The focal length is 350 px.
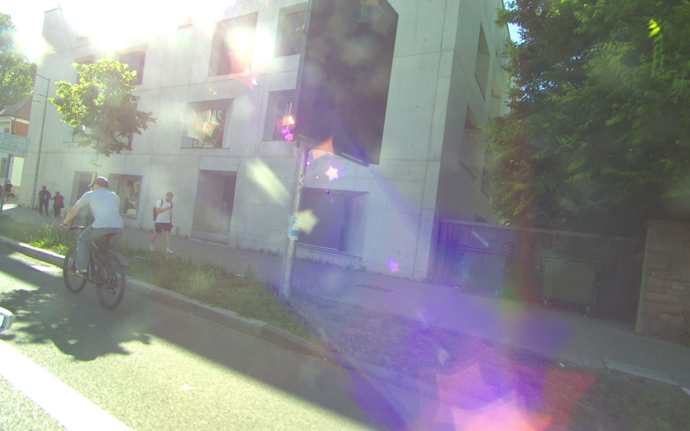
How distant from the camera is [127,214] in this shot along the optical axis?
5175 mm

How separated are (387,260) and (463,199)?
4.65 metres

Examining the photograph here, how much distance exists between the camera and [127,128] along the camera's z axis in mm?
9607

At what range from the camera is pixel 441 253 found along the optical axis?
36.3ft

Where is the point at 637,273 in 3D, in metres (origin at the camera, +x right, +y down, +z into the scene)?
(6.91, 1.10, 8.41)

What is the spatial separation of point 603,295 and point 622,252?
1.15 m

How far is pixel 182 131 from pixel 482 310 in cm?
1540

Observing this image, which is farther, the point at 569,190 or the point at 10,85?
the point at 10,85

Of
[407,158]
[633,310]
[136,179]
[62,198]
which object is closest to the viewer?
[633,310]

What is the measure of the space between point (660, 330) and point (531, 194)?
3354 mm

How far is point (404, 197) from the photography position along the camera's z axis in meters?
11.1

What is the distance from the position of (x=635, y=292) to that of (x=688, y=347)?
2.38m

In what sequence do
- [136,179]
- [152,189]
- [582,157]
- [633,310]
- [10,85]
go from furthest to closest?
1. [10,85]
2. [136,179]
3. [152,189]
4. [633,310]
5. [582,157]

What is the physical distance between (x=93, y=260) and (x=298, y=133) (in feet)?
11.3

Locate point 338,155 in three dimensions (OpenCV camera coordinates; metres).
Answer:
(-0.15, -1.25, 6.60)

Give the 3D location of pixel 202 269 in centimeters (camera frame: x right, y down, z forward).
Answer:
(-299, 88, 737)

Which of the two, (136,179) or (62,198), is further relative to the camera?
(62,198)

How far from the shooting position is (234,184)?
707 inches

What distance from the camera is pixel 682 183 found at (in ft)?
18.9

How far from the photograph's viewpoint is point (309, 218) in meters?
13.1

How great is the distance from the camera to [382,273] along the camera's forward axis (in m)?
11.3

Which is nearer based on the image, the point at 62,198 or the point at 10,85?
the point at 62,198

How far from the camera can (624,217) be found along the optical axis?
9890mm
